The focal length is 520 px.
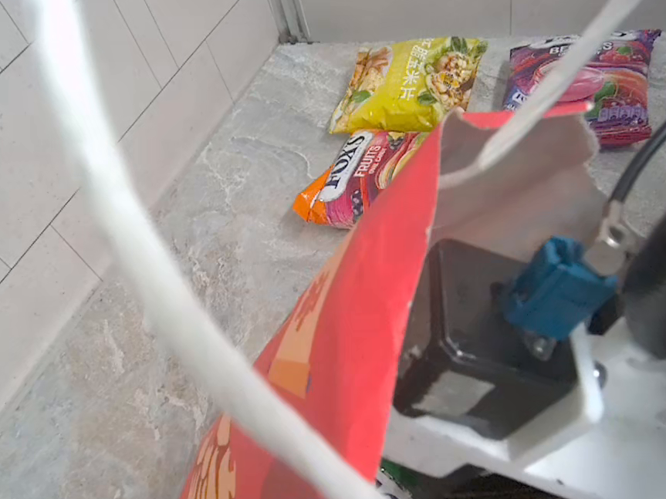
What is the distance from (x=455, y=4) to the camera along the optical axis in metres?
0.770

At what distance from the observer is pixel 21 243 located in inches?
20.80

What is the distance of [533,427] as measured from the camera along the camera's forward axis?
12.9 centimetres

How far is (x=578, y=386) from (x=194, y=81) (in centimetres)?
66.1

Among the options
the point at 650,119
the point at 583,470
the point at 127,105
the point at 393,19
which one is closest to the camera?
the point at 583,470

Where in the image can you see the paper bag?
[352, 324]

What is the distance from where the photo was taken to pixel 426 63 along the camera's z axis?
62.8 cm

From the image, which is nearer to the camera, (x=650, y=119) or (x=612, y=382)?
(x=612, y=382)

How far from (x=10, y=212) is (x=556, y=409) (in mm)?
551

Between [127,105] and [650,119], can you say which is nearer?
[650,119]

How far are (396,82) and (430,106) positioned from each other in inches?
2.23

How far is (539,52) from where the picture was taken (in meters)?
0.612

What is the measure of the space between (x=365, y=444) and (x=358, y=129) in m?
0.561

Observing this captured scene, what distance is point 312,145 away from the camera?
2.043ft

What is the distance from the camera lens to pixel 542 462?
0.431ft

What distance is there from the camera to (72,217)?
22.68 inches

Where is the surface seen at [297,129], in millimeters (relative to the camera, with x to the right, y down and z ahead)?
(-46, -131, 653)

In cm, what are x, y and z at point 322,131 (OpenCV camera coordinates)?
(-1.6, -12.4, 63.6)
